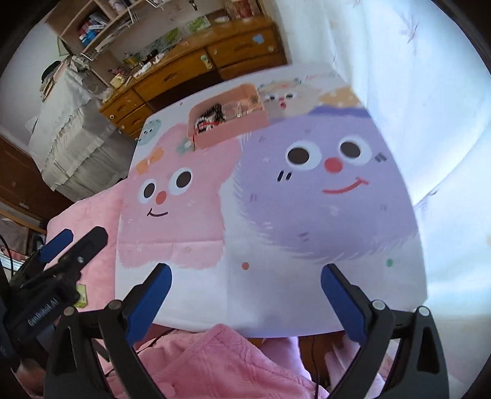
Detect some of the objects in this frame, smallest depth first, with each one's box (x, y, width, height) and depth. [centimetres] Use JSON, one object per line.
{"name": "cartoon tablecloth", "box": [116, 64, 311, 273], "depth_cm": 31.2}
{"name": "pink plastic tray", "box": [188, 84, 81, 65], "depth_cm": 34.8}
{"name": "pink blanket", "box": [47, 180, 79, 131], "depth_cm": 69.3}
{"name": "white fabric cover", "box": [56, 131, 80, 71], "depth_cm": 122.2}

